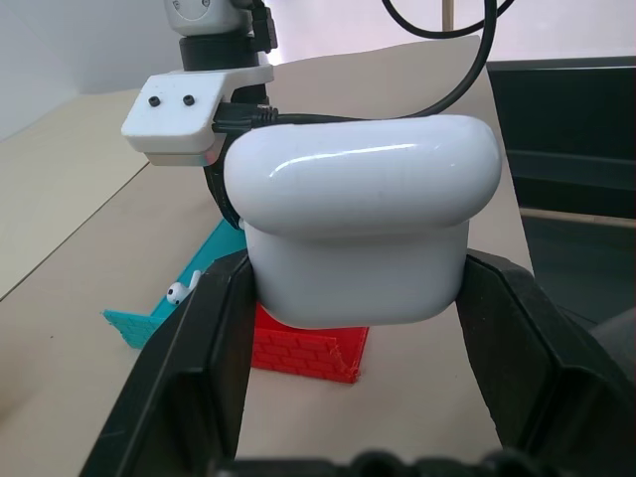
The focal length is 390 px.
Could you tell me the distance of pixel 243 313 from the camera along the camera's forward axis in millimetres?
82

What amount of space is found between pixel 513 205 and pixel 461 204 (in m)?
0.224

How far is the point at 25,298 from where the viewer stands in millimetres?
299

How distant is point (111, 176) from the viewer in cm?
44.5

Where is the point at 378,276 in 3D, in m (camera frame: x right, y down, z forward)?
(0.013, 0.008, 0.086)

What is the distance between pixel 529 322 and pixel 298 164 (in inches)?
1.86

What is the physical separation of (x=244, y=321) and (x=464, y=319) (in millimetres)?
50

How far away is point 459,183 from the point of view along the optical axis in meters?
0.068

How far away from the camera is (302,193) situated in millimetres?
68

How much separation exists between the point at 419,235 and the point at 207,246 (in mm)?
240

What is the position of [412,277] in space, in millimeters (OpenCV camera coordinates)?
(21, 8, 86)

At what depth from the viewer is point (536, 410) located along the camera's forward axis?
6.3cm

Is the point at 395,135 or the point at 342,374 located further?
the point at 342,374

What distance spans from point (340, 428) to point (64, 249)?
299mm

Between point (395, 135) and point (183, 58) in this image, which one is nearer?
point (395, 135)

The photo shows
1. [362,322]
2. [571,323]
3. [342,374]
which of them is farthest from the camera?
[342,374]

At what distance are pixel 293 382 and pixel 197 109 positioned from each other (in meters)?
0.141

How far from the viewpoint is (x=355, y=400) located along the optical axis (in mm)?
182

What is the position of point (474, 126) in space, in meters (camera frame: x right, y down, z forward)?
(0.029, -0.021, 0.071)

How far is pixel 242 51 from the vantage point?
225 millimetres

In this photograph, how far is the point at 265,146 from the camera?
0.071 meters

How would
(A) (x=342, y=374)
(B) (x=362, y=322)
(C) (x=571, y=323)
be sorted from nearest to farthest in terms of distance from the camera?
(C) (x=571, y=323) → (B) (x=362, y=322) → (A) (x=342, y=374)
